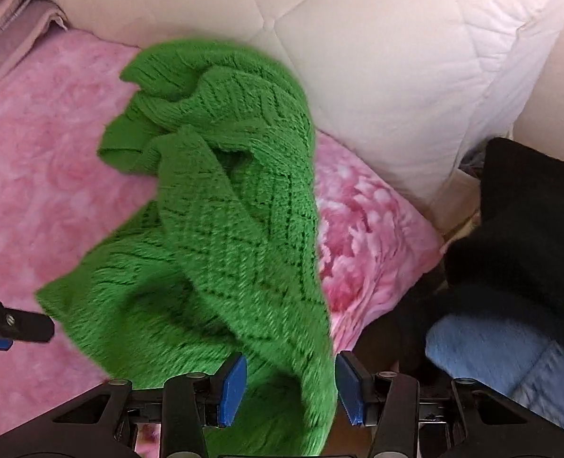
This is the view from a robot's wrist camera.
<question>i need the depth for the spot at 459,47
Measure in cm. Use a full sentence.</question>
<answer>The camera sees the spot at 459,47 at a depth of 29.1 centimetres.</answer>
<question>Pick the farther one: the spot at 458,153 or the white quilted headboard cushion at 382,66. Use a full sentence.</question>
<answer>Measured from the camera, the farther of the spot at 458,153 and the white quilted headboard cushion at 382,66 is the spot at 458,153.</answer>
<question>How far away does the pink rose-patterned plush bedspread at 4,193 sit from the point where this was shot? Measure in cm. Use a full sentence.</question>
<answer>The pink rose-patterned plush bedspread at 4,193 has a depth from the camera of 37.3 centimetres.</answer>
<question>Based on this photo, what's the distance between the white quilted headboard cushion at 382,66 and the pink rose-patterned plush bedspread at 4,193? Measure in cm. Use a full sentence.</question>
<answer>A straight line from the white quilted headboard cushion at 382,66 to the pink rose-patterned plush bedspread at 4,193 would be 49.3 centimetres long.</answer>
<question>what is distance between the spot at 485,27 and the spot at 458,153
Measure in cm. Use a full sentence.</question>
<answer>The spot at 485,27 and the spot at 458,153 sit about 16.8 centimetres from each other.</answer>
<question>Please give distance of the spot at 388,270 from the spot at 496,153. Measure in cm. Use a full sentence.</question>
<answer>The direct distance between the spot at 388,270 and the spot at 496,153 works out to 20.4 centimetres.</answer>
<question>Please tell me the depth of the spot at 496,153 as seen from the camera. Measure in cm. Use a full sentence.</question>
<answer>The spot at 496,153 lies at roughly 37.0 centimetres from the camera.</answer>
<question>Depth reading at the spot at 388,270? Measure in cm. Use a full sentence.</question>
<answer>Measured from the camera, the spot at 388,270 is 36.1 centimetres away.</answer>
